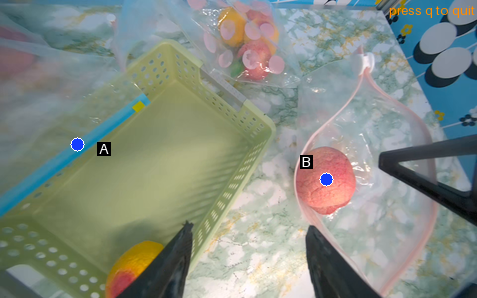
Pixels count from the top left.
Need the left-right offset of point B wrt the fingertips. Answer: right by 0.111 metres
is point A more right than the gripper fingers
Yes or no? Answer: no
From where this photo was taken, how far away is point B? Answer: ~0.233 metres
